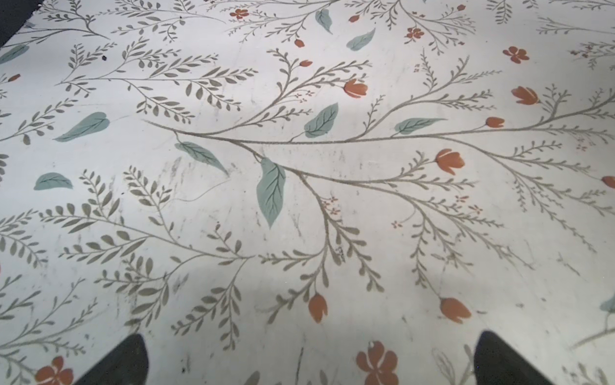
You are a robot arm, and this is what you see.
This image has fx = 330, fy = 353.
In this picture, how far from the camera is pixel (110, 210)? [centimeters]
17.4 centimeters

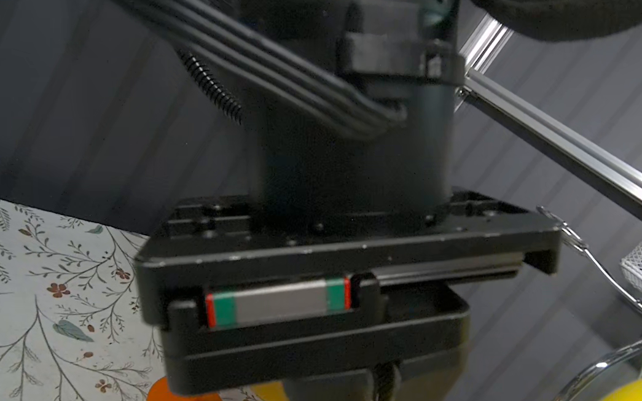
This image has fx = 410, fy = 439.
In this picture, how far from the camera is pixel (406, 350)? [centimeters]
9.5 centimeters

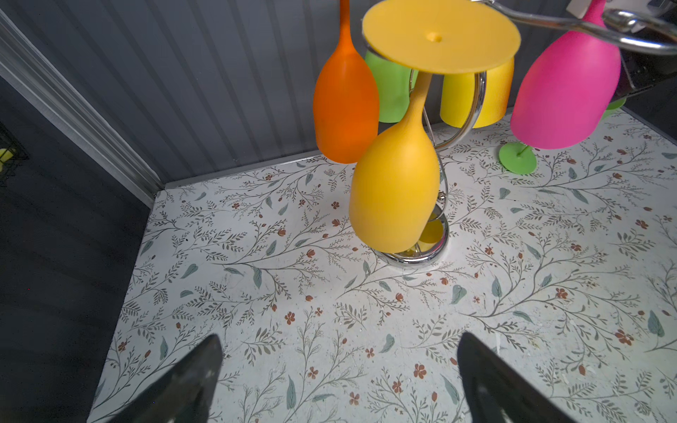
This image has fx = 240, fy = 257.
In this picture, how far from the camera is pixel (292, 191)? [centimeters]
51.4 centimeters

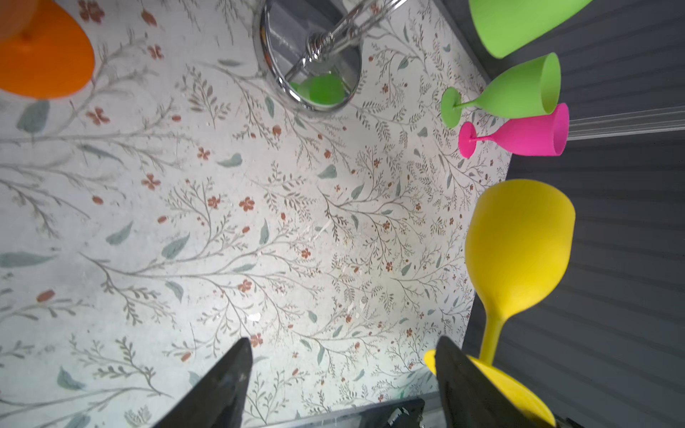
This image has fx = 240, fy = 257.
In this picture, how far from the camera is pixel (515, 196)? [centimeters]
20.5 centimeters

